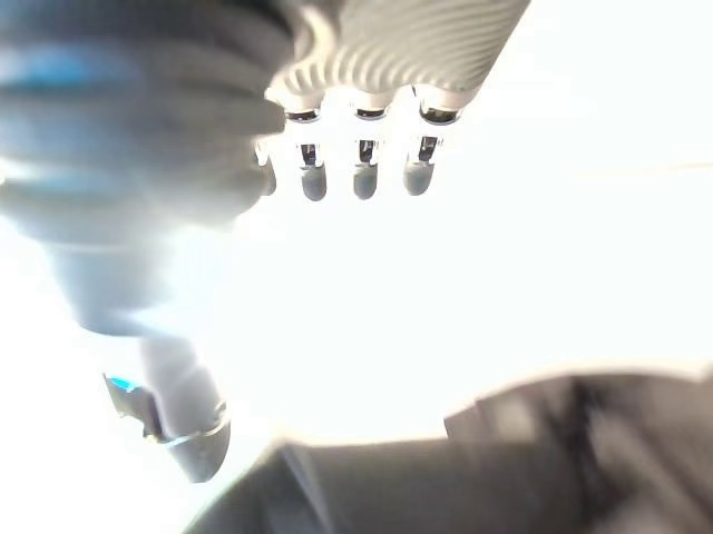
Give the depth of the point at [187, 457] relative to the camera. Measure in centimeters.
9.0
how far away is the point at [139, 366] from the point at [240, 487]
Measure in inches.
5.7
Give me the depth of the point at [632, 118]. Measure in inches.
18.7
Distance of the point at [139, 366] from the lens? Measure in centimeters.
8.1
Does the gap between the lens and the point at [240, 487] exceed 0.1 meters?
Yes.
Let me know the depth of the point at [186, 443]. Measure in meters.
0.090
